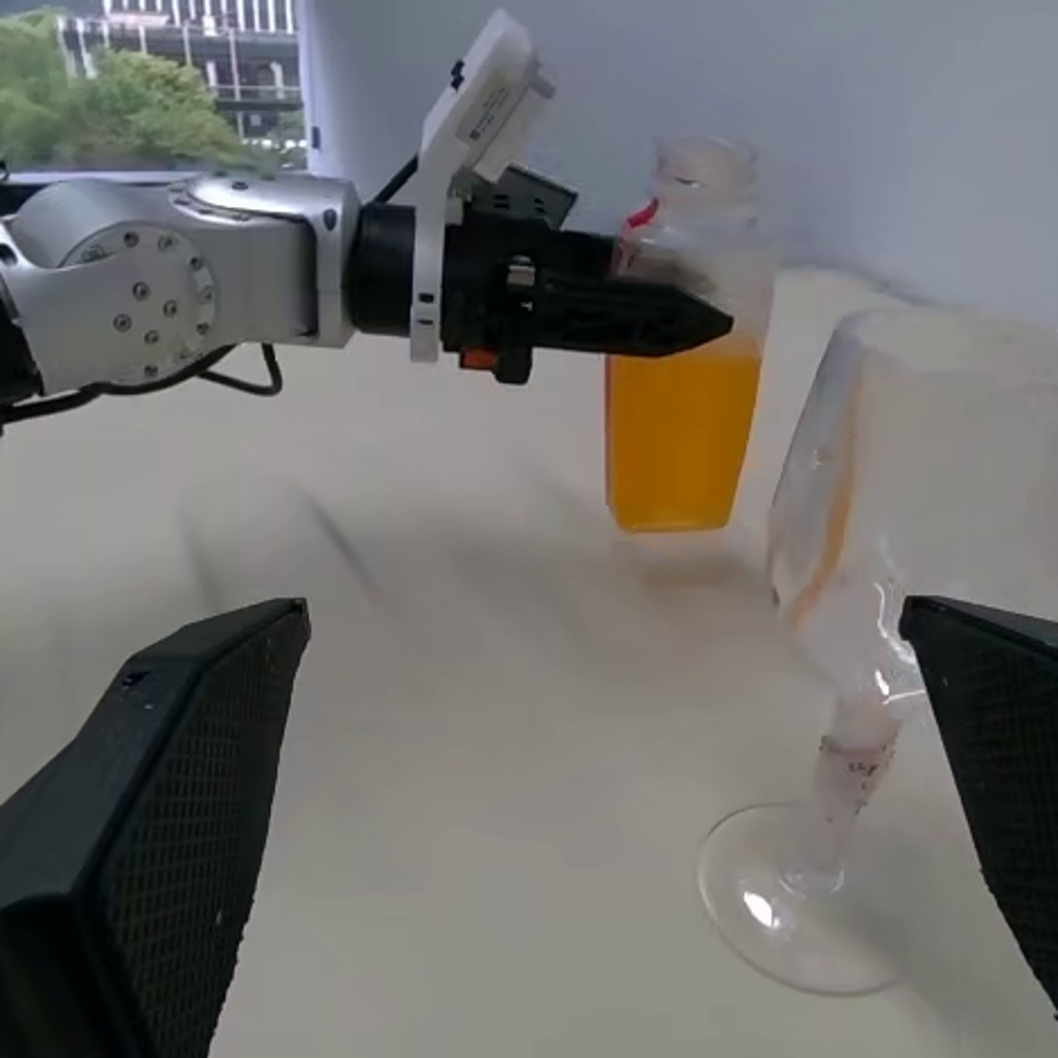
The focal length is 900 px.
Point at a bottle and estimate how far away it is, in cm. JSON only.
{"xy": [675, 445], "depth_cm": 39.8}
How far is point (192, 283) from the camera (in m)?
0.32
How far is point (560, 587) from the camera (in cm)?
41.3
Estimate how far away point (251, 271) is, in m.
0.33
